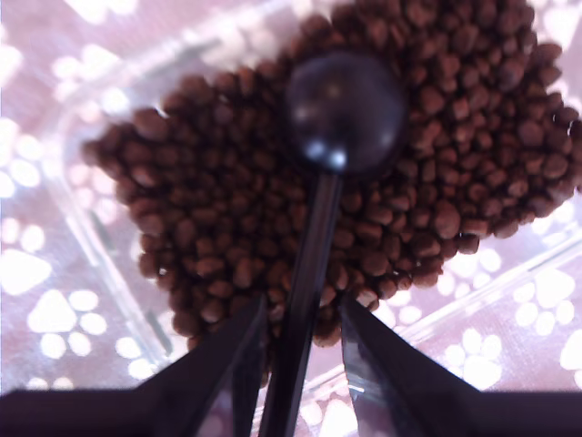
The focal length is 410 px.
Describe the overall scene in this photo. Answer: A shiny black spoon with a rounded end and a long handle is held over a clear container of small brown pellets or granules. The container rests on a pale pinkish-purple surface printed with white paw prints. Two dark gripper fingers are visible at the bottom edge, on either side of the handle.
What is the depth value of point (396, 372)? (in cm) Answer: 8.4
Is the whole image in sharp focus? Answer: No, parts of it are soft or blurry, including the dark shapes at the bottom edge.
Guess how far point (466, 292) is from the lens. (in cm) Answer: 19.6
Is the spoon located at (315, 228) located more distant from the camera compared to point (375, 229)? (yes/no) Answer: No
